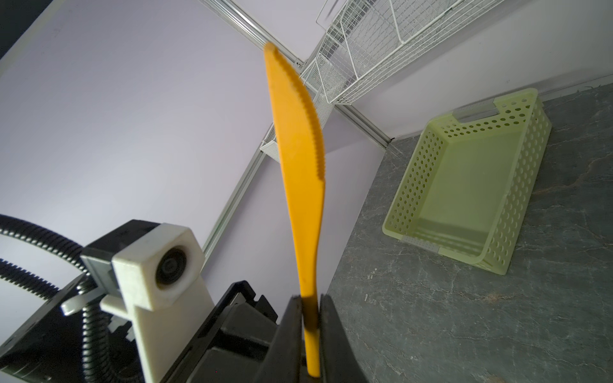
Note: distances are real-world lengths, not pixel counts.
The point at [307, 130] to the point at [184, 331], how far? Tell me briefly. Roughly 14.5 cm.
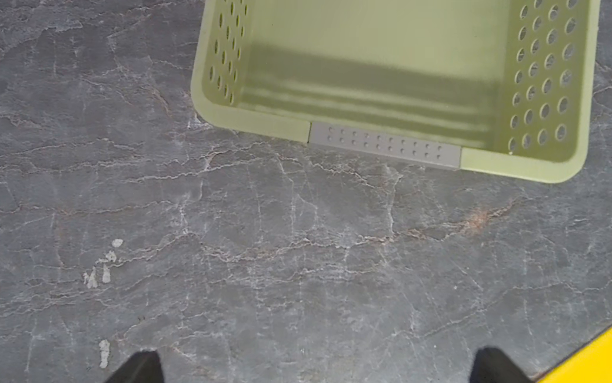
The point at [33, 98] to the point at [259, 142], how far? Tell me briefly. Roughly 17.1 cm.
